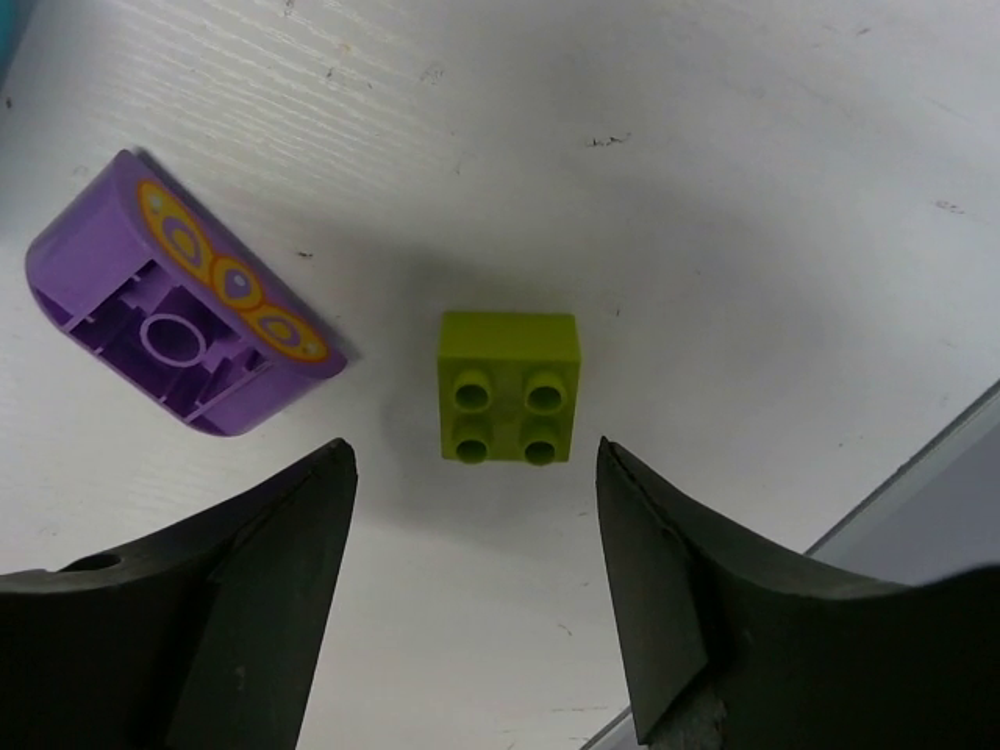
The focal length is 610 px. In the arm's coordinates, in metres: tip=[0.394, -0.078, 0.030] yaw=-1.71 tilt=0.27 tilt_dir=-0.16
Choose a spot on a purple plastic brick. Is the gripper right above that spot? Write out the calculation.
Purple plastic brick: pixel (136, 274)
Spot straight below the gripper: (474, 452)
Error right in the image ≈ -0.064 m
Error up in the image ≈ 0.049 m
Image right, in the arm's axes = (cos(yaw), sin(yaw)) = (cos(-1.71), sin(-1.71)) = (-0.139, -0.990)
Image up, in the arm's axes = (-sin(yaw), cos(yaw)) = (0.990, -0.139)
Move = error right × image right + error up × image up = -0.064 × (-0.139, -0.990) + 0.049 × (0.990, -0.139) = (0.057, 0.057) m
Goal = tip + move = (0.394, -0.078) + (0.057, 0.057) = (0.451, -0.021) m
Distance to move = √(0.057² + 0.057²) = 0.081 m
Lined up (within 0.02 m)? 0.081 ≥ 0.02, so no
